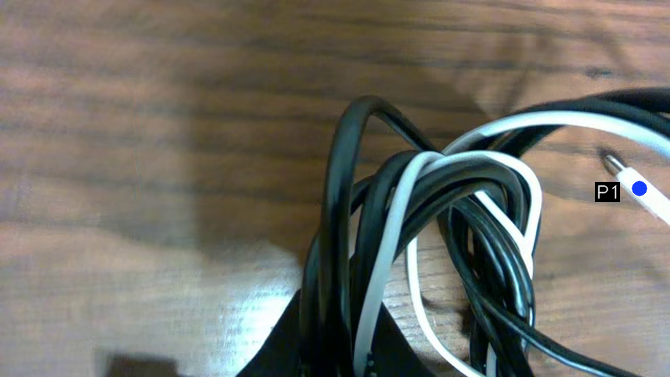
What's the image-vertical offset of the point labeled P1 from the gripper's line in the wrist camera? Up 1.5cm
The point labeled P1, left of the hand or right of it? Right
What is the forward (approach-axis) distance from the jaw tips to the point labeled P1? Approximately 4.6cm
